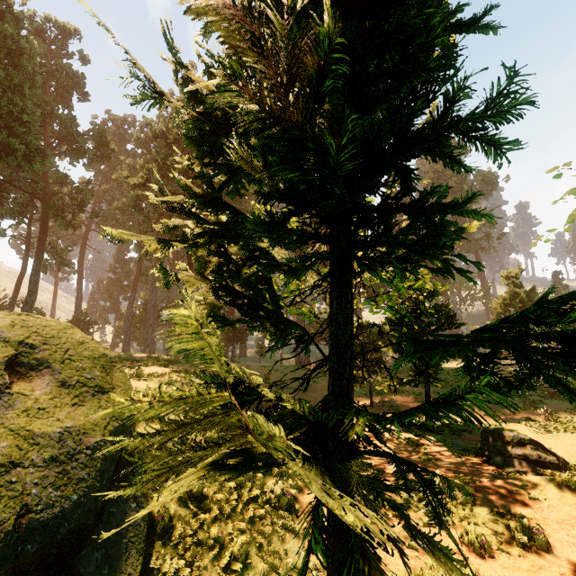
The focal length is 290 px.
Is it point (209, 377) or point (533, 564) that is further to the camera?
point (533, 564)

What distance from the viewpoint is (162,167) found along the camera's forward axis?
2422 cm

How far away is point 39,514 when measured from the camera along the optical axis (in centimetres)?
380

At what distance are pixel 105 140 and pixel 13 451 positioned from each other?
98.2 ft

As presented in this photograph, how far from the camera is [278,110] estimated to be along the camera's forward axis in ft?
7.36

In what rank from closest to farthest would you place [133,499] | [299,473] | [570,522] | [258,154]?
1. [299,473]
2. [258,154]
3. [133,499]
4. [570,522]

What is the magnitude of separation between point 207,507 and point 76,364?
161 inches

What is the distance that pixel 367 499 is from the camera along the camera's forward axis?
1851 millimetres

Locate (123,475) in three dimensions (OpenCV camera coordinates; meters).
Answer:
(-2.97, 3.40, 5.21)

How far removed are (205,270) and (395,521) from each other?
761 centimetres

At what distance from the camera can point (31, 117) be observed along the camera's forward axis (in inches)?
787

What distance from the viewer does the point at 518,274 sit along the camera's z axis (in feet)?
103

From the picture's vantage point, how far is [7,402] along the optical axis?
4570mm

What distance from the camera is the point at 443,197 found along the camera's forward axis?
5734mm

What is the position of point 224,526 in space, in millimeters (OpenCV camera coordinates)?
(-1328, 4982, 6027)

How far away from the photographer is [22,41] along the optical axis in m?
18.2

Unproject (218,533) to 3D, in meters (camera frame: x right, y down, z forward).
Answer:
(-1.38, 4.87, 5.71)

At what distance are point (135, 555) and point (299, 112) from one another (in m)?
6.67

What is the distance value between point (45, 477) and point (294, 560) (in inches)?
192

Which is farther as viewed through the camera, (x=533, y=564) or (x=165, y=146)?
(x=165, y=146)

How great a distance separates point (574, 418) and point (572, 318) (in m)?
20.5

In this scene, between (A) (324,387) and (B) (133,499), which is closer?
(B) (133,499)

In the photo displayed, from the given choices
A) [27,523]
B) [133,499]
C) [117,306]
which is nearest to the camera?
[27,523]
